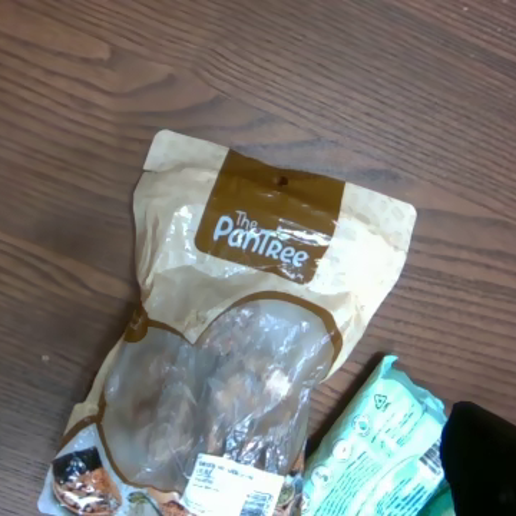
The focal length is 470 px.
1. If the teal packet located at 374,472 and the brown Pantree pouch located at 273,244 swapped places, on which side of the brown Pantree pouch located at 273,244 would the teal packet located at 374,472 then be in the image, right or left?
left
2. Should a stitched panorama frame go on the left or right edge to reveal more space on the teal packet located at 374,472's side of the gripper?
right
